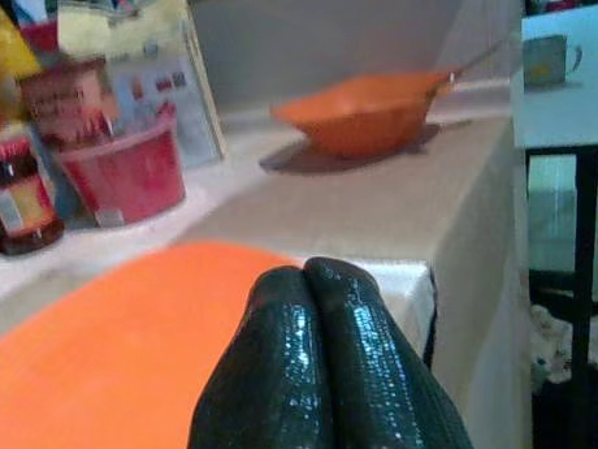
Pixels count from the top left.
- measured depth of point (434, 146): 537 millimetres
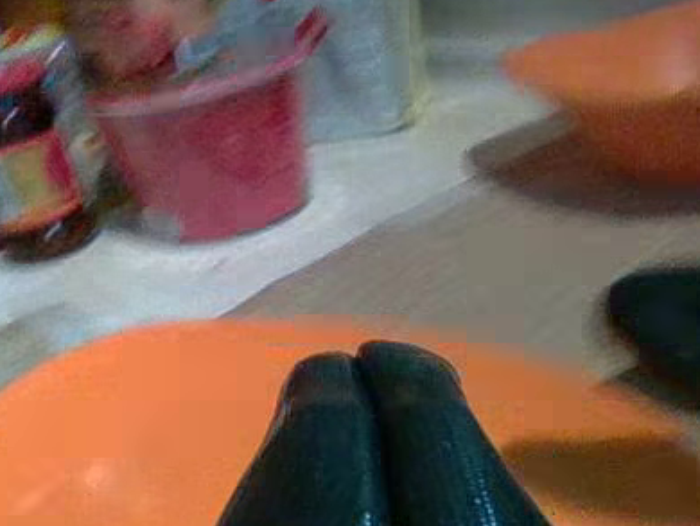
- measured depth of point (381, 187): 431 millimetres
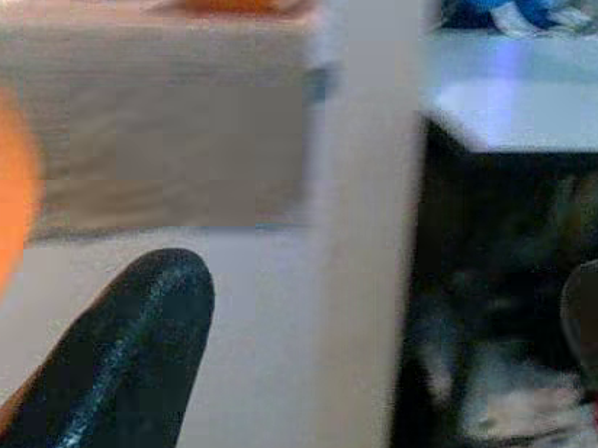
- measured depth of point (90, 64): 547 millimetres
